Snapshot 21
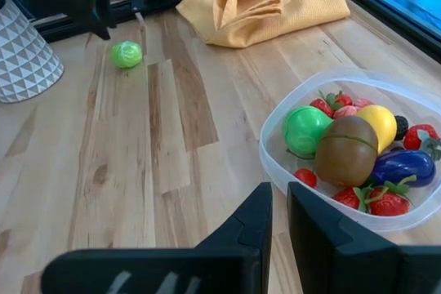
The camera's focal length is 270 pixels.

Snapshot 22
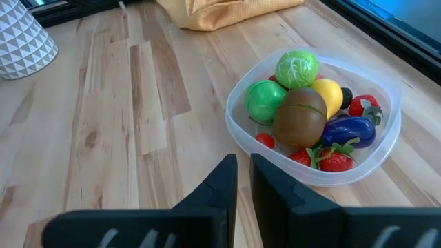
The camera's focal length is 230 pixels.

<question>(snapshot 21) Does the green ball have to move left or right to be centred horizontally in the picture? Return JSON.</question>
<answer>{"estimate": "right"}</answer>
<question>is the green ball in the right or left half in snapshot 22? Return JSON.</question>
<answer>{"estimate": "right"}</answer>
